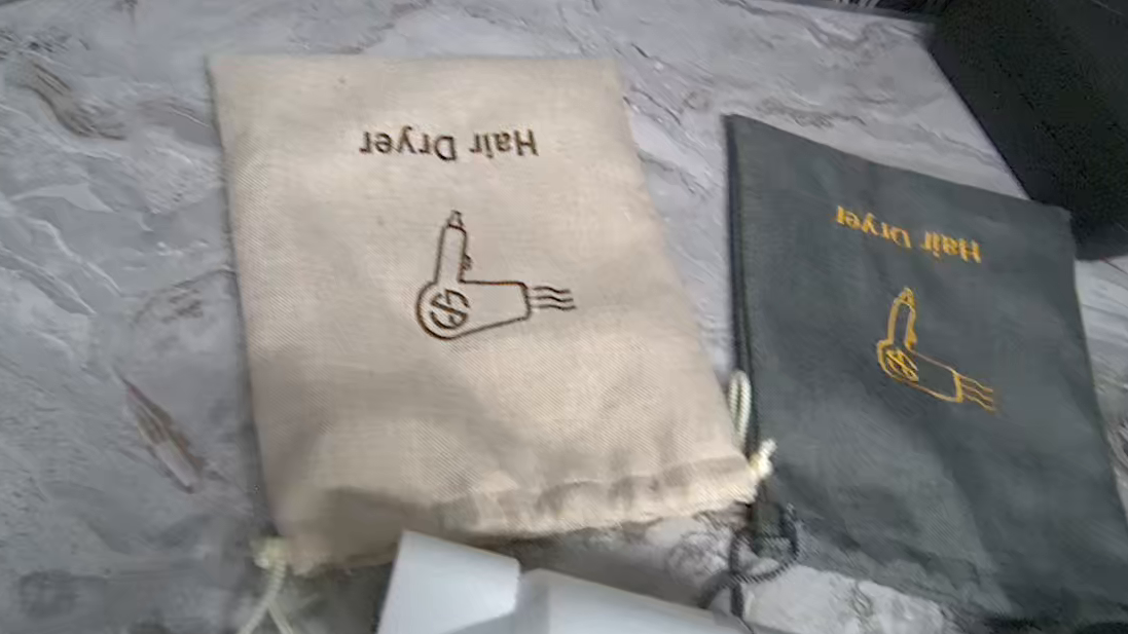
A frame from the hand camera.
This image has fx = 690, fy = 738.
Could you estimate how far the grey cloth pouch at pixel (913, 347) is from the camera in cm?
roughly 37.1 centimeters
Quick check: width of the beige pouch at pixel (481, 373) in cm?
roughly 20.1 centimeters
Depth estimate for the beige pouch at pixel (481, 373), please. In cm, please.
roughly 30.3 centimeters
